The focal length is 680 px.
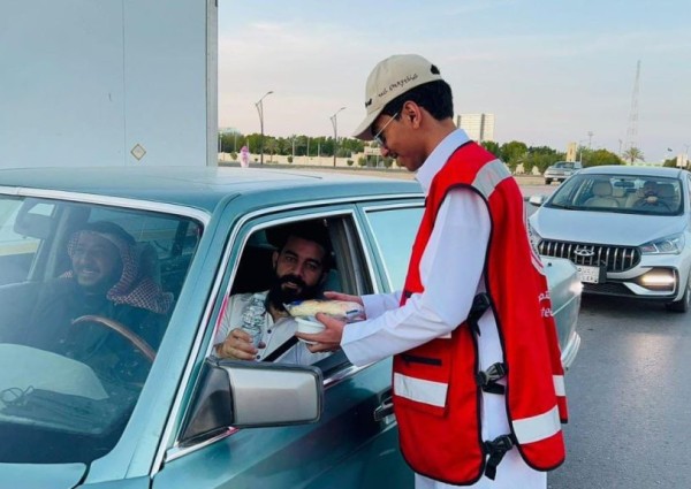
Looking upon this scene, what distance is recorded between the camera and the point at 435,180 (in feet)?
6.16

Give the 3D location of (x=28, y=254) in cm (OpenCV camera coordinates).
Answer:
(-122, 4, 262)

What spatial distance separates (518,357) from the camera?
5.97ft

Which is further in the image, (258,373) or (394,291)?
(394,291)

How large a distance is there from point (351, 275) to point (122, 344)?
3.12 ft

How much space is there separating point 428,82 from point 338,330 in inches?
29.7

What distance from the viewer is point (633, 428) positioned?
4.66 m

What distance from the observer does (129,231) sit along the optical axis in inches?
87.4

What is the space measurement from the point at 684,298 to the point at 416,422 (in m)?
6.94

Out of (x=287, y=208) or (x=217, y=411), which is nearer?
(x=217, y=411)

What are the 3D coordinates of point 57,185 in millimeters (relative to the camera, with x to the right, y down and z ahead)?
(-948, -193, 2240)

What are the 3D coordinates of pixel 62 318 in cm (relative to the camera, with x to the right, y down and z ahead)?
(-86, 22, 208)

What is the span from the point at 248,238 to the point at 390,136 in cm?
51

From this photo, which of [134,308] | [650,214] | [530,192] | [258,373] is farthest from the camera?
[530,192]

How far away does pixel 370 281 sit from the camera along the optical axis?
2537 mm

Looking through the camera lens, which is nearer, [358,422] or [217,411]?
[217,411]

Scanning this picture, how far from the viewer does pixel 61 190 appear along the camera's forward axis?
2.20 metres

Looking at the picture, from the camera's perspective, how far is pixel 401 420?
1.97m

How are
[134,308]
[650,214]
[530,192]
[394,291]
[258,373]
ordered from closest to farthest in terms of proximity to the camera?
[258,373] → [134,308] → [394,291] → [650,214] → [530,192]

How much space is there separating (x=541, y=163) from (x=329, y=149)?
71.9 feet

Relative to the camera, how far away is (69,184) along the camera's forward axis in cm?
224

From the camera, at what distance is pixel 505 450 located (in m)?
1.85

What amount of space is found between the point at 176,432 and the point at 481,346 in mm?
825
